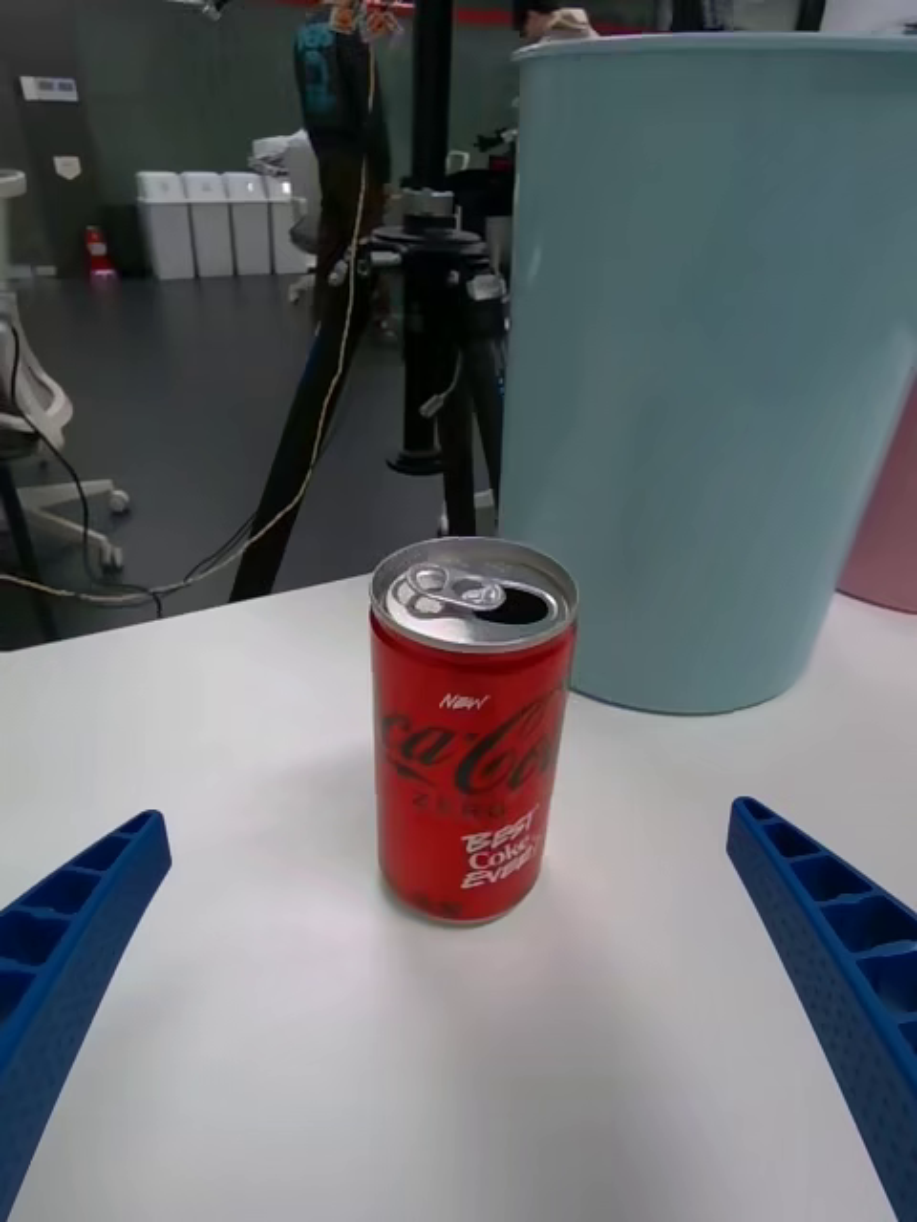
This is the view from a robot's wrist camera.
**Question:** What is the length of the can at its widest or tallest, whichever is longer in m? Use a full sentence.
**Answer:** Along its longest axis, the can measures 0.11 m.

